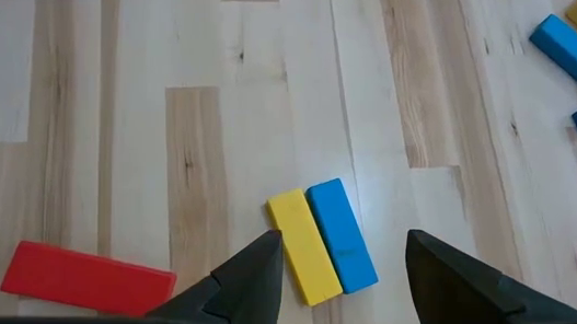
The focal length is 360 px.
Operator: If a divider is placed between the red block seen at (57, 275) and the blue block seen at (327, 198), on which side of it in the image does the blue block seen at (327, 198) end up, right or left?
Robot: right
Operator: Looking from the camera, where would a wedge on the red block seen at (57, 275) stop it from drifting sideways into the blue block seen at (327, 198), left or right?
Robot: right
